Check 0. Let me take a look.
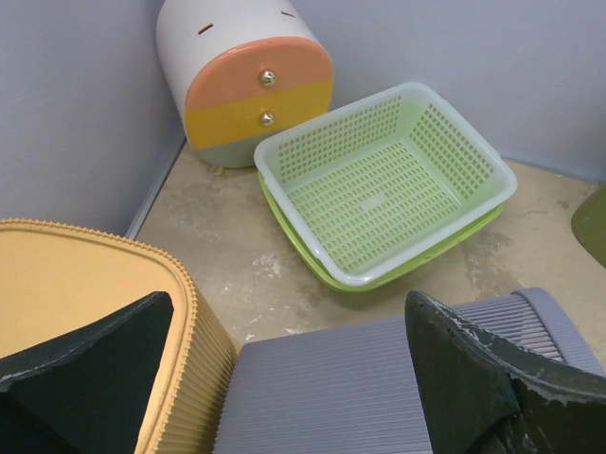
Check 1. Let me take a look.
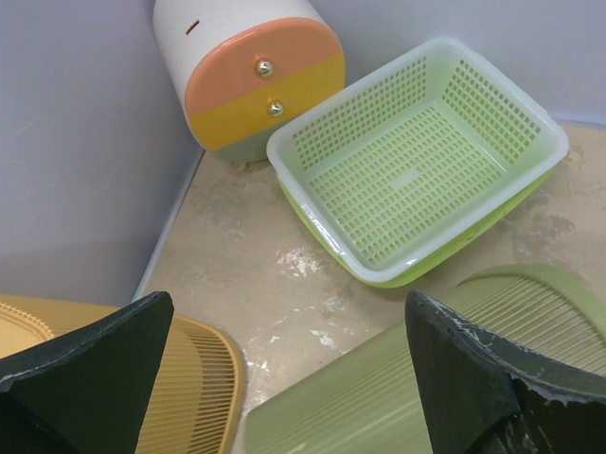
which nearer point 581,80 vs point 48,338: point 48,338
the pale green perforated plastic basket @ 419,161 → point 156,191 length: 17 inches
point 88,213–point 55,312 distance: 10 inches
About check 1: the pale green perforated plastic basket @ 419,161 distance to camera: 26 inches
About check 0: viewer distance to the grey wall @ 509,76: 27 inches
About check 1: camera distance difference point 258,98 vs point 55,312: 9 inches
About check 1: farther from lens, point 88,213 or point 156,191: point 156,191
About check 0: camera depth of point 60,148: 19 inches
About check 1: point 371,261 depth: 24 inches
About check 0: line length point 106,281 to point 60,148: 11 inches
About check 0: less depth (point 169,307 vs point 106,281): point 169,307
